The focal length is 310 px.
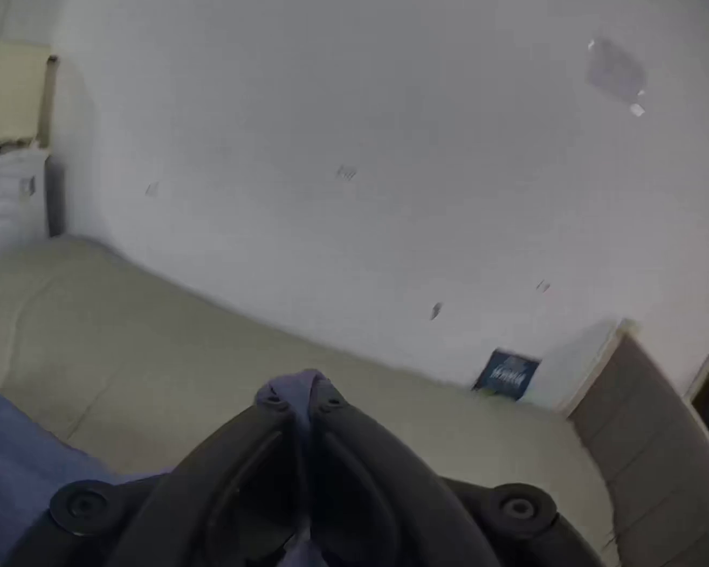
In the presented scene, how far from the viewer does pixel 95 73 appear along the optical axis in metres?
0.68

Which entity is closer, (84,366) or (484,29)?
(84,366)

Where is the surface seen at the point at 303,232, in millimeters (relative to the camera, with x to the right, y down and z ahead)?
(-136, -137, 803)

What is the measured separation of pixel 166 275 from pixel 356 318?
0.67 metres

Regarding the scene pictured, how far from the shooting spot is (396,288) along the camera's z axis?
82.3 cm

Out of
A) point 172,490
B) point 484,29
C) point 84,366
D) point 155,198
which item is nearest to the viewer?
point 172,490

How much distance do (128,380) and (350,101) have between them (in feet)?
2.71

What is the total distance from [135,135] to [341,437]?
1135 mm

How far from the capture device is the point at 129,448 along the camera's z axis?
0.39 m

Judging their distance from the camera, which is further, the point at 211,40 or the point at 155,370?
the point at 211,40

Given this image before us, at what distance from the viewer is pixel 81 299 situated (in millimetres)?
631

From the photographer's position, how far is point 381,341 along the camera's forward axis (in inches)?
34.89

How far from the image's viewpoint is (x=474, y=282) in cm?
78.6

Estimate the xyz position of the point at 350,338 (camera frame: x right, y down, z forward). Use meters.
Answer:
(-0.009, 0.163, 0.898)

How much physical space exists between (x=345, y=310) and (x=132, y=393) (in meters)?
0.58

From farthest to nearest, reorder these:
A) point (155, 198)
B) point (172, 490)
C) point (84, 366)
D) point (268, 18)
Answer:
point (155, 198), point (268, 18), point (84, 366), point (172, 490)

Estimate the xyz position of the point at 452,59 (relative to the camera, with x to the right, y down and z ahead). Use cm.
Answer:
(25.6, -52.3, 58.2)

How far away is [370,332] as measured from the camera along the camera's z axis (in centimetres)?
88.1

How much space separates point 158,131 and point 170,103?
0.10 m

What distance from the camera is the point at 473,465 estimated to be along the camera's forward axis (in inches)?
23.12

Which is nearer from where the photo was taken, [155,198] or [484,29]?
[484,29]

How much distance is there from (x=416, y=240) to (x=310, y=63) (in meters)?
0.53

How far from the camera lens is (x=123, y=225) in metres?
0.90
